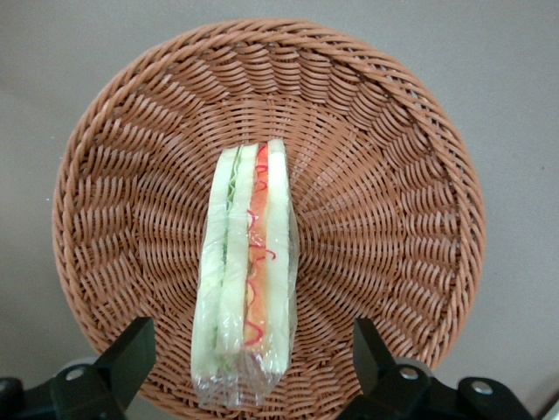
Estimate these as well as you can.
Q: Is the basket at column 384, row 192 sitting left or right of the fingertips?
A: Right.
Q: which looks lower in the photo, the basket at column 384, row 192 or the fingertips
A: The fingertips.
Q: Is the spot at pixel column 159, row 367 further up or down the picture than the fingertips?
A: Down.
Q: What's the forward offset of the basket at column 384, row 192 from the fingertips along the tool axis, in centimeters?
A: Around 10 centimeters.
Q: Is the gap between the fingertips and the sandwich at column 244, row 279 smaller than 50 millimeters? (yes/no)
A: Yes.
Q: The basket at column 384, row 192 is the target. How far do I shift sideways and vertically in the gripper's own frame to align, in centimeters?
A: Right: 9 centimeters, up: 5 centimeters.
